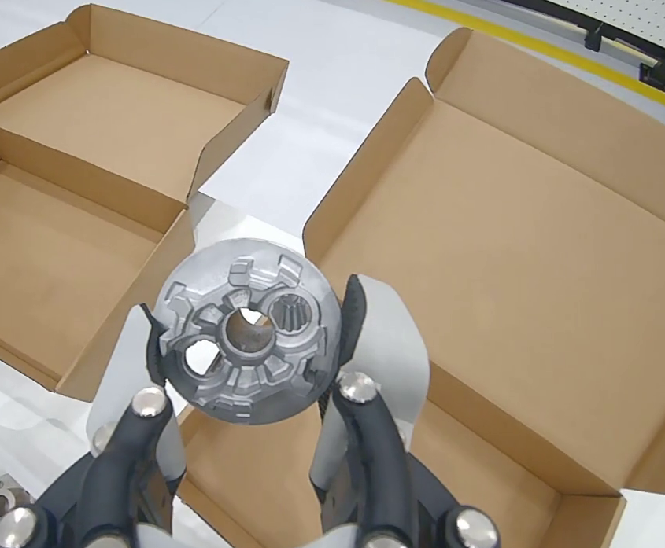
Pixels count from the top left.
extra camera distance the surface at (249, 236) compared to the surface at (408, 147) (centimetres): 7.6
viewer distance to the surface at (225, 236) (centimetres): 42.8
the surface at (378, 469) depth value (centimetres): 7.2
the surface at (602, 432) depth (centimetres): 32.2
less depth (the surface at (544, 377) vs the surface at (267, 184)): surface at (544, 377)
